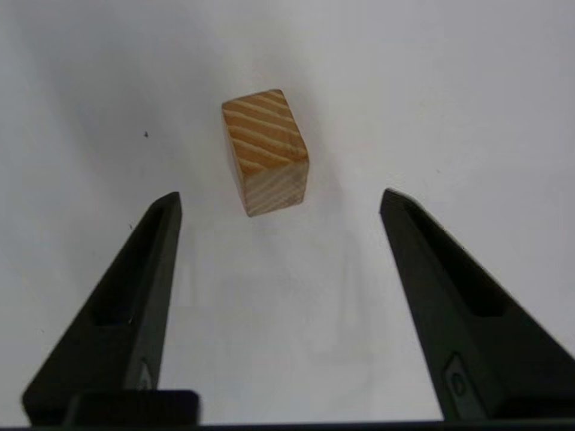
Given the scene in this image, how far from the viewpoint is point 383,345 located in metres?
0.21

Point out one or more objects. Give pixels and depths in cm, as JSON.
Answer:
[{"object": "small tan wooden block", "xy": [265, 152], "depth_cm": 13.4}]

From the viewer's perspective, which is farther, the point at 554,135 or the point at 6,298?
the point at 554,135

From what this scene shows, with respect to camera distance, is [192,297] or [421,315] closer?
[421,315]

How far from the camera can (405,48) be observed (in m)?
0.16

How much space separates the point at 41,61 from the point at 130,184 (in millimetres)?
52

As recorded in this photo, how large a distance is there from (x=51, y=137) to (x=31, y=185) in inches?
0.79

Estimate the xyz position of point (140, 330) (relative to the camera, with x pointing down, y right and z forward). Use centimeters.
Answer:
(2.4, -3.1, 7.8)

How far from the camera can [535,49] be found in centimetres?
17.9

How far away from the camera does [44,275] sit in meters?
0.15

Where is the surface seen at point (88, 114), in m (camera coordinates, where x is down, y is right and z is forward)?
(-0.037, -0.073, 0.137)

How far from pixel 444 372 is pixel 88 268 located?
134 mm

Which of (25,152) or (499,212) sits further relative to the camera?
(499,212)

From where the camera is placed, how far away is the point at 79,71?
0.13 m

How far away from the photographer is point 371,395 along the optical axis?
21.5 cm

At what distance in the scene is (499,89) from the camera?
0.591 ft

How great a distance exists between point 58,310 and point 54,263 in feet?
0.07

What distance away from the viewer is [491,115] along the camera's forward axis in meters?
0.18
